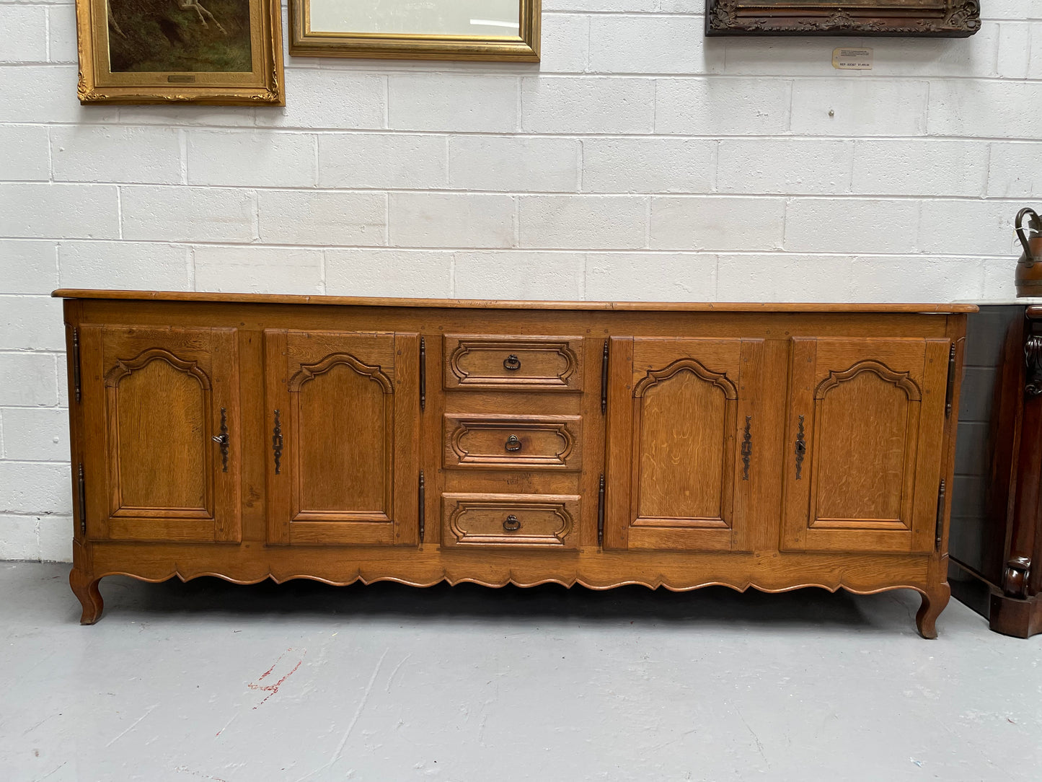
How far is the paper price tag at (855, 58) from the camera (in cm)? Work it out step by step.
Edge pixels: (832, 58), (872, 59)
True span ≈ 14.1 cm
Span in the image = √((872 - 832)² + (59 - 58)²) = 40 px
Focal length ≈ 680 px
Distance = focal length × true span / span in the image = 680 × 14.1 / 40 = 239.7 cm
